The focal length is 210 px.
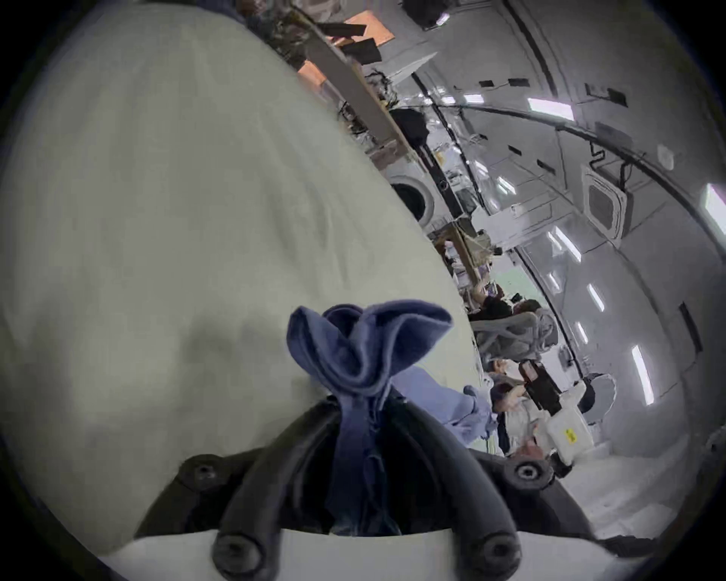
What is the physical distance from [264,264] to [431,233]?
159.6cm

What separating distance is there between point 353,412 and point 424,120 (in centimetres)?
134.2

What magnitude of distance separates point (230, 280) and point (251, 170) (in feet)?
0.38

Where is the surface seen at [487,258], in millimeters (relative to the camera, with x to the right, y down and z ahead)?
(1063, -281, 1638)

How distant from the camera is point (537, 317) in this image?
40.16 inches

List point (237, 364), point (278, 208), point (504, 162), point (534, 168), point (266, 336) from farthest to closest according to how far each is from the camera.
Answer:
point (504, 162) → point (534, 168) → point (278, 208) → point (266, 336) → point (237, 364)

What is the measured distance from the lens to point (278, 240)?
0.17m

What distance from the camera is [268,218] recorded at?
0.16 m

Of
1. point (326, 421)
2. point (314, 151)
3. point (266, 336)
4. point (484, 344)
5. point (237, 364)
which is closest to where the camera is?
point (326, 421)

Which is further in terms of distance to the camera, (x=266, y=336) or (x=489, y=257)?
(x=489, y=257)

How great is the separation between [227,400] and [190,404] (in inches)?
0.85

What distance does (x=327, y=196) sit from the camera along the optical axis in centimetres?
27.7

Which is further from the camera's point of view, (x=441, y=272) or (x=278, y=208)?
(x=441, y=272)

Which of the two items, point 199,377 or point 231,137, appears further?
point 231,137

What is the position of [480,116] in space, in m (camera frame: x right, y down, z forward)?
(4.132, -6.172, 5.196)

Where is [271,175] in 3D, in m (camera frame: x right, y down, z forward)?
(-0.093, -0.117, 0.184)

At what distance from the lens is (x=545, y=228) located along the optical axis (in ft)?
17.20

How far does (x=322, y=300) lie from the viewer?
187mm

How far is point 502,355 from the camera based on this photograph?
1180 mm

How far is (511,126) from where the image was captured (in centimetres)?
478.6

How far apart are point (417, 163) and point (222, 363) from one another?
52.91 inches

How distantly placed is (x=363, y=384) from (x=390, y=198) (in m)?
0.71

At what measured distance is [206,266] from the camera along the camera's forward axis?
105 millimetres
